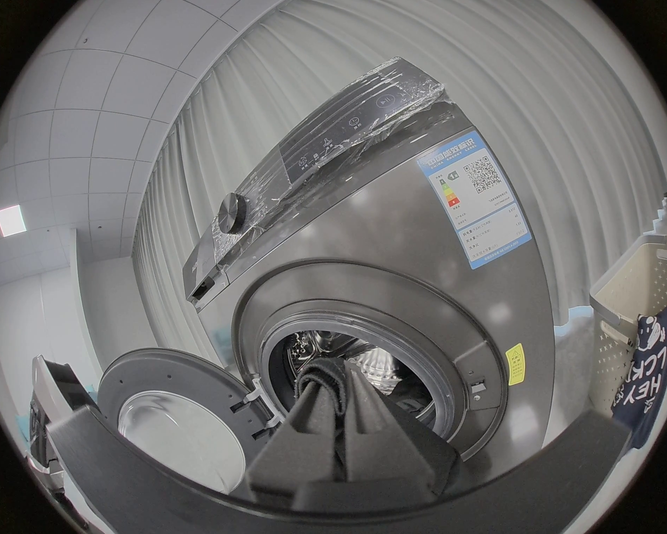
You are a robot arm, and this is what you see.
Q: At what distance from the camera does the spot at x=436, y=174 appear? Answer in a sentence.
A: In this image, the depth of the spot at x=436, y=174 is roughly 5.3 in.
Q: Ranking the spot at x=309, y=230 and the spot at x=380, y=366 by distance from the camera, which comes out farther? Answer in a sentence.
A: In terms of distance to the camera, between the spot at x=309, y=230 and the spot at x=380, y=366 the larger belongs to the spot at x=380, y=366.
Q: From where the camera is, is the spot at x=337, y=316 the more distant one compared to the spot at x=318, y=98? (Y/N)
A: N
